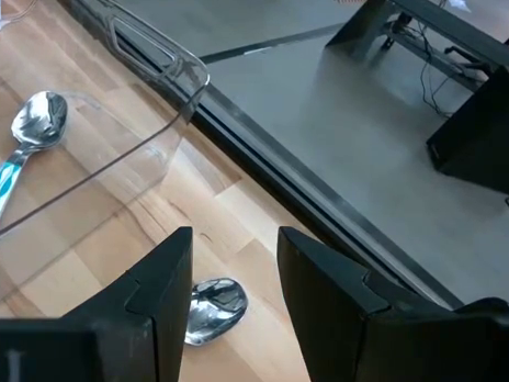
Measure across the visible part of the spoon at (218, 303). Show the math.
True span ≈ 4.3 cm
Edge pixels: (213, 340), (223, 278)
Span in the image = sqrt((223 - 213)^2 + (340 - 278)^2) = 63 px
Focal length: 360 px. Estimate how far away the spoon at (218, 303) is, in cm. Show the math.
Distance = focal length * true span / span in the image = 360 * 4.3 / 63 = 24.6 cm
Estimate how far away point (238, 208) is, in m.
0.340
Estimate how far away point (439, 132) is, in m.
2.112
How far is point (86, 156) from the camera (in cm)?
33.0
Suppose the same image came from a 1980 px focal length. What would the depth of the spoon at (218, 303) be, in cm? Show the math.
Distance = focal length * true span / span in the image = 1980 * 4.3 / 63 = 135.1 cm
